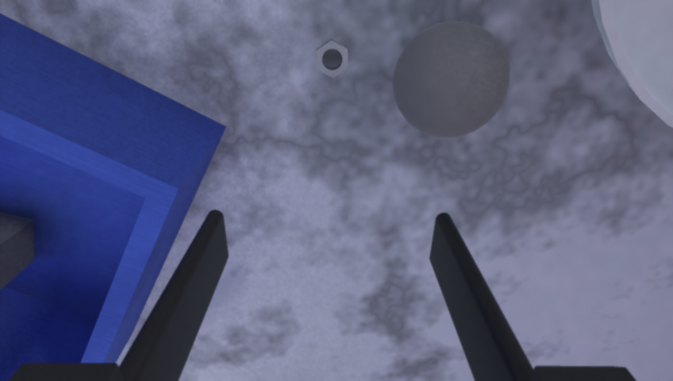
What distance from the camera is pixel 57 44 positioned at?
154 millimetres

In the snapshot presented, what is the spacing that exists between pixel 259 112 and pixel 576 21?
139 mm

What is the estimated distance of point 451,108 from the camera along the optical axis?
0.429ft

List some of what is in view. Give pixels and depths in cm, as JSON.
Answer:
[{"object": "nut", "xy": [336, 69], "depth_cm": 15.8}, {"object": "ball", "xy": [451, 79], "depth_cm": 12.7}]

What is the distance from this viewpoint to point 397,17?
0.16 m

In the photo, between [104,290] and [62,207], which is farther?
[104,290]

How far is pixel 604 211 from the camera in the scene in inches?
7.89

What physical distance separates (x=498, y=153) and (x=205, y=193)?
14.4 cm

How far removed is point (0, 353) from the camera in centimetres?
18.0

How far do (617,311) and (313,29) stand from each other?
241 millimetres

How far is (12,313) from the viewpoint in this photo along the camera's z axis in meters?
0.20

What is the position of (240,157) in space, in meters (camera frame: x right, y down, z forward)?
(-0.045, -0.016, 0.181)

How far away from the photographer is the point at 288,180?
18.7 cm

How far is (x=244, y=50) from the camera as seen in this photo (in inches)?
6.28

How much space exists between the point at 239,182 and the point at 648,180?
0.674 feet

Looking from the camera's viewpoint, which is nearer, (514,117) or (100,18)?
(100,18)

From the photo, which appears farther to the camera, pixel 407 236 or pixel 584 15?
pixel 407 236

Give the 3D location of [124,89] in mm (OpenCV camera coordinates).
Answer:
(-84, -40, 152)
